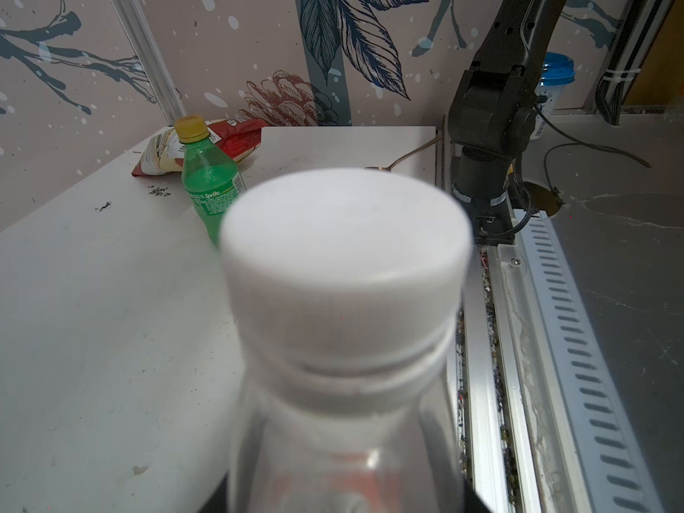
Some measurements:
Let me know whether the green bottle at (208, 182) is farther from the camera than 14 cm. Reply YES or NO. YES.
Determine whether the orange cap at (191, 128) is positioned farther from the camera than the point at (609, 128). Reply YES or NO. NO.
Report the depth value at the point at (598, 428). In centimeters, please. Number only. 22
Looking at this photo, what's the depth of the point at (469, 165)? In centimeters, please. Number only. 37
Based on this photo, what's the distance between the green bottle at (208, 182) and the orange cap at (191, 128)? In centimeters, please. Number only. 5
